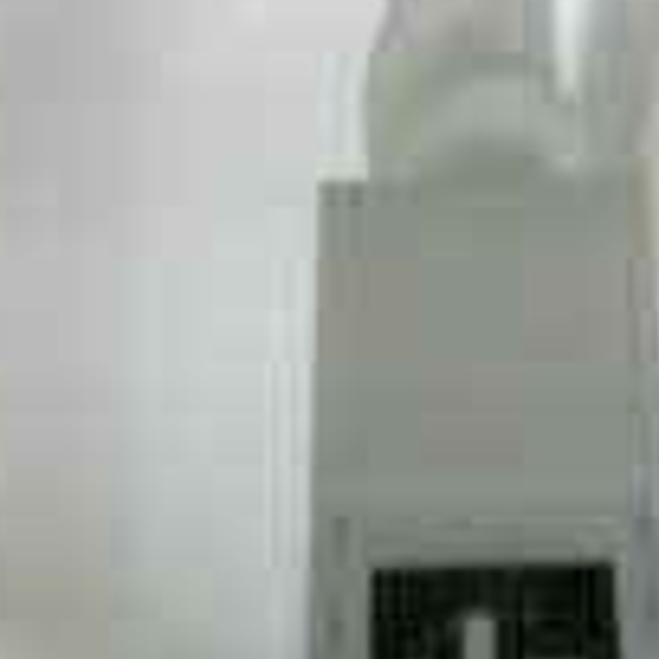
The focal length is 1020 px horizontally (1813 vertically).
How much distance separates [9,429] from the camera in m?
0.220

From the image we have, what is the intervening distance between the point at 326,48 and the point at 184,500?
2.55 inches

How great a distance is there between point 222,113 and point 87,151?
26mm

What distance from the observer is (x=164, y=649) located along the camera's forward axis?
0.775ft

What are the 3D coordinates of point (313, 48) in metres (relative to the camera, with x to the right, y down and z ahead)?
(-0.003, -0.031, 0.203)

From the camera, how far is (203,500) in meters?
0.226

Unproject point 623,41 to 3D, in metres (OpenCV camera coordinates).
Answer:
(0.060, -0.033, 0.206)

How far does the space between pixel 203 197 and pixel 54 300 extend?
0.106 feet

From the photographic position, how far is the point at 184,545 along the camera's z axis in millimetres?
229

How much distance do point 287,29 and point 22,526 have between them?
0.084 m

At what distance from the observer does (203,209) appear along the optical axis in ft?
0.689

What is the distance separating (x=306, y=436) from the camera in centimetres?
22.4

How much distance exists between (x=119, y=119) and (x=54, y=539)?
5.7 centimetres

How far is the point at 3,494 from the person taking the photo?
22.4 centimetres

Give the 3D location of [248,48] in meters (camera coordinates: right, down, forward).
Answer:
(-0.015, -0.030, 0.203)

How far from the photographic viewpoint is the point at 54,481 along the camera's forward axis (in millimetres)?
223

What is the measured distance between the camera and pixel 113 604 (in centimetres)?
23.2
